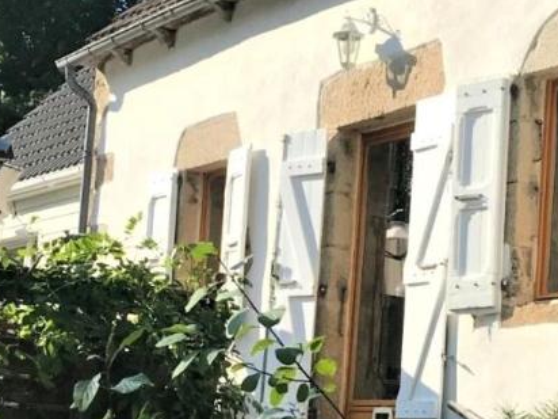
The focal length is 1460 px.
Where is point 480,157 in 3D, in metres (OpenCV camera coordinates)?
(0.93, -0.24, 6.72)

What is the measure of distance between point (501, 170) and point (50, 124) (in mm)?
8106

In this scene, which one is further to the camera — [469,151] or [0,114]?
[0,114]

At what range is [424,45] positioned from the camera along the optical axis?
7.40m

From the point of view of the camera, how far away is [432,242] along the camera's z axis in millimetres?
7136

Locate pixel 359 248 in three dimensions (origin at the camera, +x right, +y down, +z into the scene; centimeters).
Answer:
(45, 22, 808)

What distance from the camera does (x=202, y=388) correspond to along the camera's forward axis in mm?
3948

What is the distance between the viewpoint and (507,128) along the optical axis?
664 centimetres

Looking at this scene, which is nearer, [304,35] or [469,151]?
[469,151]

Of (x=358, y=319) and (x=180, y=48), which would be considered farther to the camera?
(x=180, y=48)

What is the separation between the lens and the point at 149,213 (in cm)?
971

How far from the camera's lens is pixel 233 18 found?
9.11 meters

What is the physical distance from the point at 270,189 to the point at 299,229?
1.56 ft

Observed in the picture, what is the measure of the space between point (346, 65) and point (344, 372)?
1.68 metres

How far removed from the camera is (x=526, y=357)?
646cm

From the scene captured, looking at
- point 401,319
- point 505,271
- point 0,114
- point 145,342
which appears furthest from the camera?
point 0,114

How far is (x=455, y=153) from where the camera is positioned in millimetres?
6854

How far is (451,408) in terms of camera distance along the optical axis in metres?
6.86

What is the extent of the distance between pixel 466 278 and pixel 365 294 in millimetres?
1422

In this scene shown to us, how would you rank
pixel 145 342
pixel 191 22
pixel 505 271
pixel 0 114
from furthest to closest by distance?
1. pixel 0 114
2. pixel 191 22
3. pixel 505 271
4. pixel 145 342

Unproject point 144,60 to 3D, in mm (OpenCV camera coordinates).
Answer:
(-939, -1040, 10173)

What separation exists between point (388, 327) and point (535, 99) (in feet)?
6.06

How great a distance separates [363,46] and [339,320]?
4.94ft
